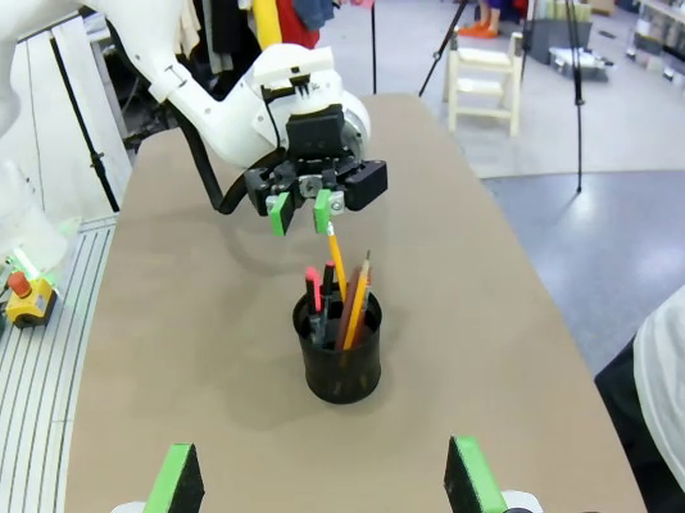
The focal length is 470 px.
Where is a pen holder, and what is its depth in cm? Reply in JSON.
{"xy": [343, 377], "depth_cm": 44.5}
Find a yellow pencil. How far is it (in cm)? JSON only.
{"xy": [343, 285], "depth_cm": 44.0}
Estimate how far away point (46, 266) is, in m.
0.851
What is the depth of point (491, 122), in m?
2.606
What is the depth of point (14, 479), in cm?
59.0
